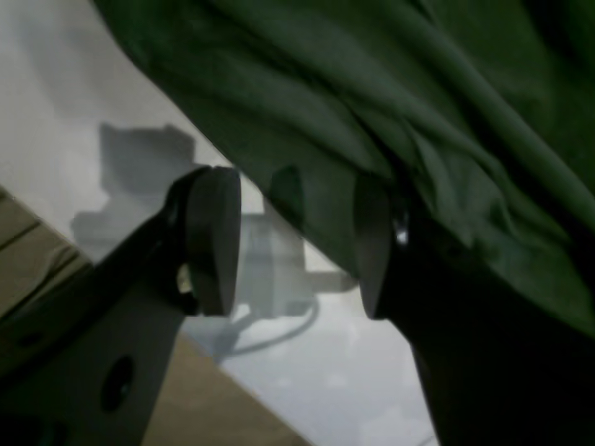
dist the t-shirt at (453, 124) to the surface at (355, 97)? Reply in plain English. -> 5.1 cm or so.
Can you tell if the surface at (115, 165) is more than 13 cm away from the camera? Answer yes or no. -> Yes
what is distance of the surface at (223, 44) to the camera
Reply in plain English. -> It's 14.5 cm away.
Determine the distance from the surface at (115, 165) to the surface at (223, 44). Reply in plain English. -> roughly 7.8 cm
